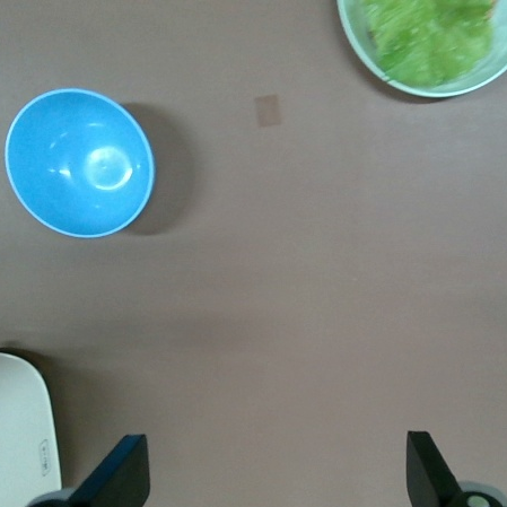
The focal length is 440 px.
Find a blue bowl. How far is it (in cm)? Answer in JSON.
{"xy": [79, 157], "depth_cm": 44.5}
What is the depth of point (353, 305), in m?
0.50
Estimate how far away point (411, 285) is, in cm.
49.5
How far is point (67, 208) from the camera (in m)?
0.44
